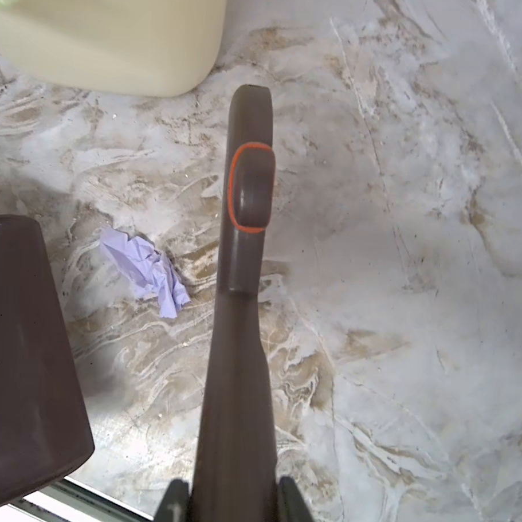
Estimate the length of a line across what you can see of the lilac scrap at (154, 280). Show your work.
Actual span ≈ 8.1 cm
Edges: (117, 230), (178, 312)
Span in the image = √((178 − 117)² + (312 − 230)²) = 102 px
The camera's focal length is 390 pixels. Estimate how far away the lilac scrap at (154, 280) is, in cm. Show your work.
Distance from the camera = focal length × actual span ÷ span in the image = 390 × 8.1 ÷ 102 = 31.0 cm
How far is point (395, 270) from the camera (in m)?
0.331
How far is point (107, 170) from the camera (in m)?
0.322
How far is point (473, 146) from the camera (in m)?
0.341
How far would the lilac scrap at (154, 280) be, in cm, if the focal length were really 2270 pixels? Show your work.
Distance from the camera = focal length × actual span ÷ span in the image = 2270 × 8.1 ÷ 102 = 180.3 cm
